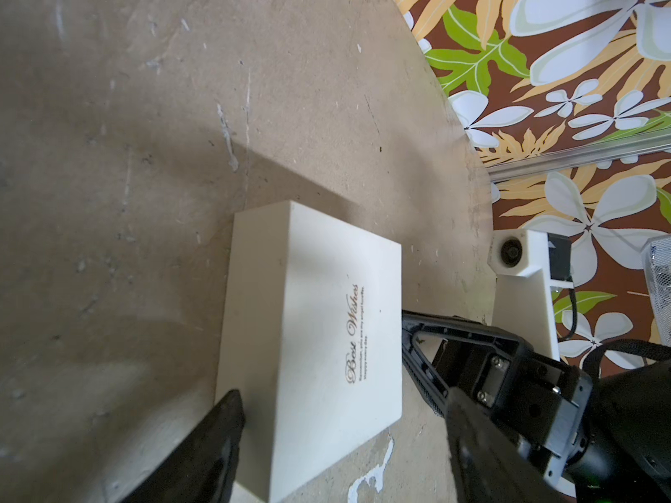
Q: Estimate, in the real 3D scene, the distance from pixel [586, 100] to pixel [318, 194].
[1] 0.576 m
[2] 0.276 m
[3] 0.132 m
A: [1] 0.576 m
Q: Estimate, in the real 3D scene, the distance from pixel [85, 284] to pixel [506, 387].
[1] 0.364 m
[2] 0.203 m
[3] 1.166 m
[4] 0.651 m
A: [2] 0.203 m
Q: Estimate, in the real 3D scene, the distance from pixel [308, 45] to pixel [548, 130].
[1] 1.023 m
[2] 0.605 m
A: [2] 0.605 m
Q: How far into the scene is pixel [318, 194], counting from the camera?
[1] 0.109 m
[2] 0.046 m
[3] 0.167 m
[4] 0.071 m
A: [3] 0.167 m
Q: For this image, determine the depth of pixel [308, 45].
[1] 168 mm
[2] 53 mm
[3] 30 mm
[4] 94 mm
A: [1] 168 mm
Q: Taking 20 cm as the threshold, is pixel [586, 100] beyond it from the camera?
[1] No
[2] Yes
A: [2] Yes
